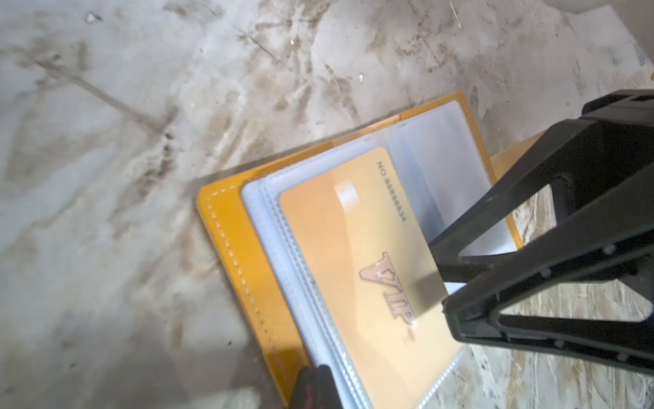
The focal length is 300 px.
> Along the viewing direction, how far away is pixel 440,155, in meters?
~0.151 meters
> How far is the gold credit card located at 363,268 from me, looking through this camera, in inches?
~4.3 inches
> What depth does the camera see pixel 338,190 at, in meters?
~0.109 meters
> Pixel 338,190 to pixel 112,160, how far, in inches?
~2.8 inches
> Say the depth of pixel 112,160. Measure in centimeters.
~8.2 centimeters
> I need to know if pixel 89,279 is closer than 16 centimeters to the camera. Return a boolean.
true
